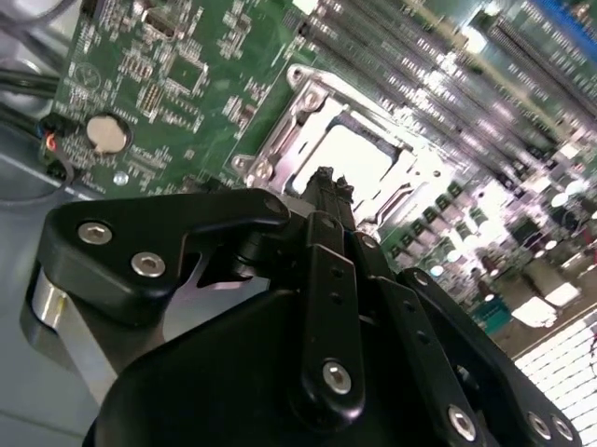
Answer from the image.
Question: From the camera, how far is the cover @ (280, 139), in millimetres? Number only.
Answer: 190

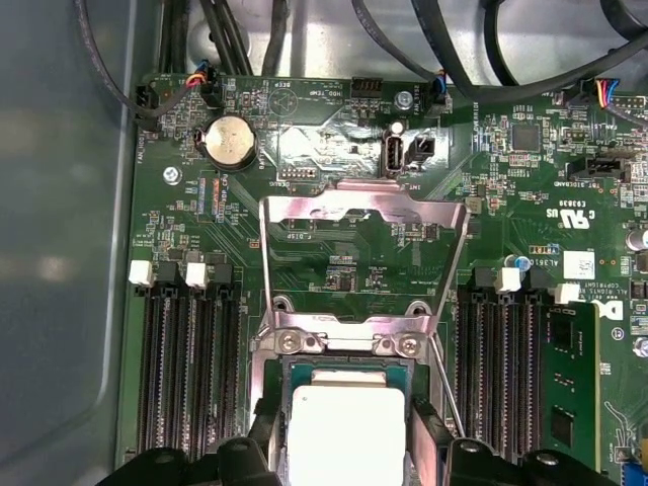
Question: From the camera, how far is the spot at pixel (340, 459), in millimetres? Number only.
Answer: 149

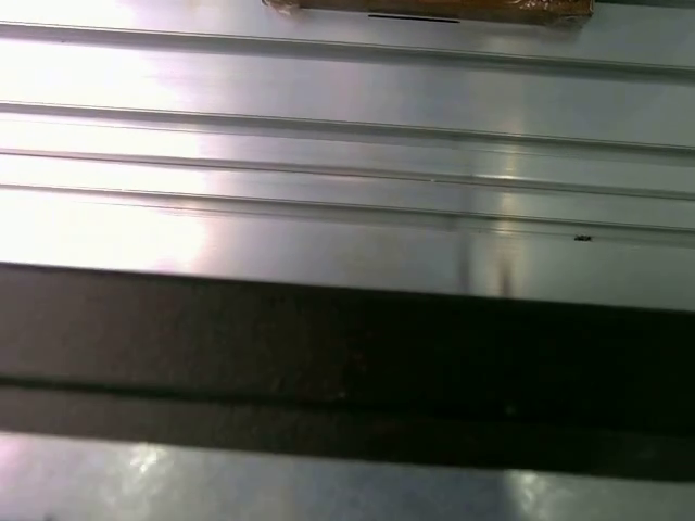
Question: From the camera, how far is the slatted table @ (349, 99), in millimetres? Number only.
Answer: 210

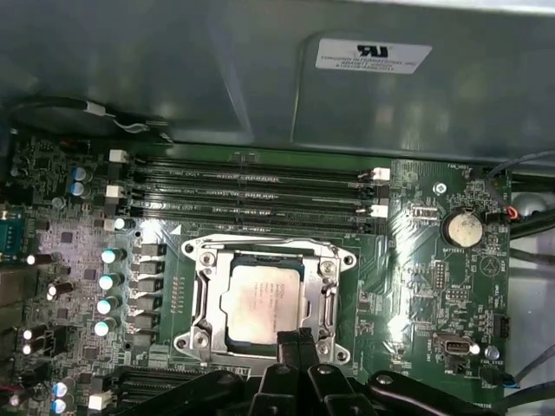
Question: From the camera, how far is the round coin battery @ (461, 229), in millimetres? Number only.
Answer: 198

